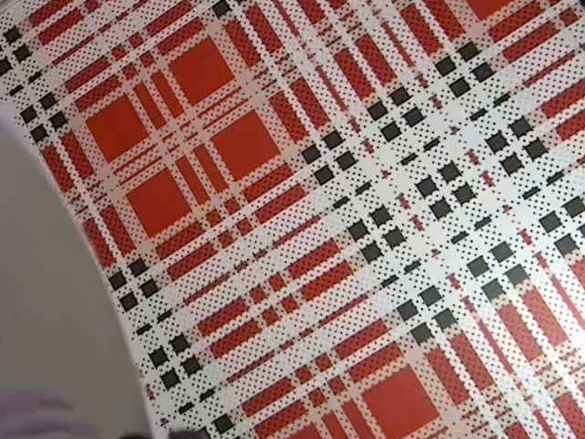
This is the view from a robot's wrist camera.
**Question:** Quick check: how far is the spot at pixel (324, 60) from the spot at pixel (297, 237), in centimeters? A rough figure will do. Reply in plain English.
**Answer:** Measured point to point, the spot at pixel (324, 60) and the spot at pixel (297, 237) are 23 cm apart.

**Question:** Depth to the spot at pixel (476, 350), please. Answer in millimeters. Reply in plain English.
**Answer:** The estimated depth of the spot at pixel (476, 350) from the camera is 870 mm.

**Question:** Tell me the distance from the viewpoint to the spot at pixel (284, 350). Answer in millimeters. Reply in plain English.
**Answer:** The range from the camera to the spot at pixel (284, 350) is 858 mm.

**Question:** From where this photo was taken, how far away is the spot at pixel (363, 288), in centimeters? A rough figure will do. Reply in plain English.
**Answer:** From the viewpoint of this photo, the spot at pixel (363, 288) is 86 cm away.

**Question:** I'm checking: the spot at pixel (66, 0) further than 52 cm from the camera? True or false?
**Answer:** true

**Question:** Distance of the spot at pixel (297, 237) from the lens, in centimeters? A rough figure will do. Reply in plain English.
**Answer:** The camera sees the spot at pixel (297, 237) at a depth of 85 cm.

